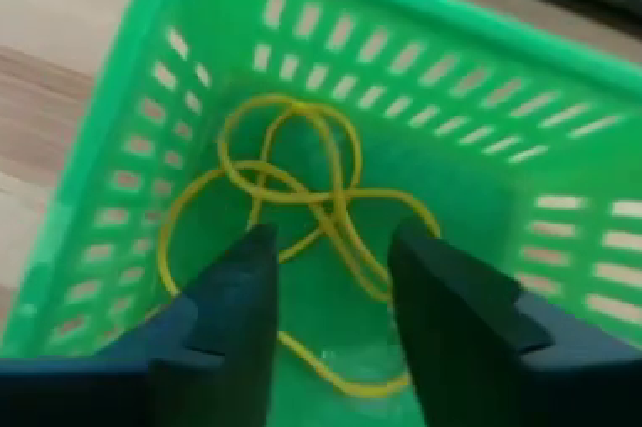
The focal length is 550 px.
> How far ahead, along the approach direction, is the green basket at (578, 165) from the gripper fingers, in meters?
0.023
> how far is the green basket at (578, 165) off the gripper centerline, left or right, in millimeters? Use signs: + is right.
58
